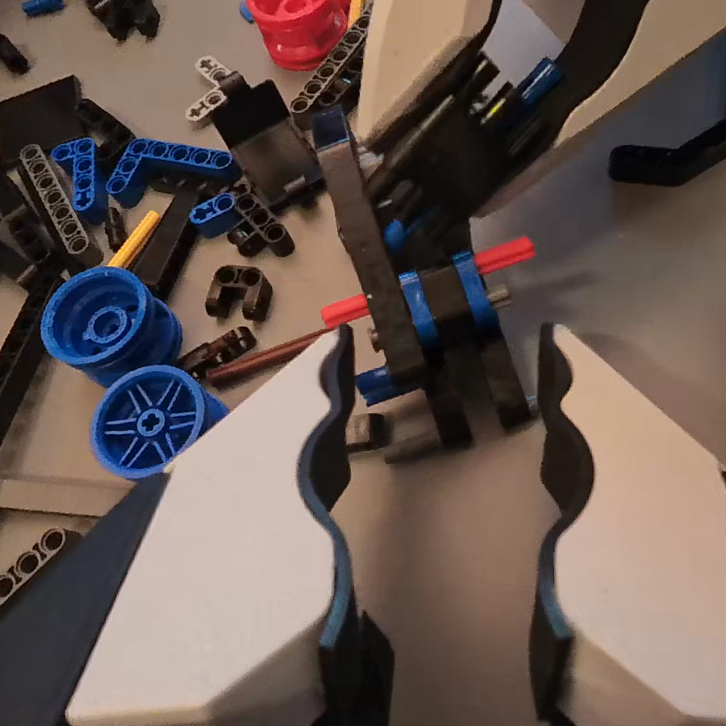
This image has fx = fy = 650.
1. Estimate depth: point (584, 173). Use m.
0.196 m.
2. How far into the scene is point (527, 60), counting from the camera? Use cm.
22.1 cm.
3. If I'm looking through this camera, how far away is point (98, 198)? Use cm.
23.1 cm.
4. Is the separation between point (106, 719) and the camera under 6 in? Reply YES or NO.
YES.
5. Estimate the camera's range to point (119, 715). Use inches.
2.5 in.
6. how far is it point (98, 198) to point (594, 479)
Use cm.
19.8 cm.
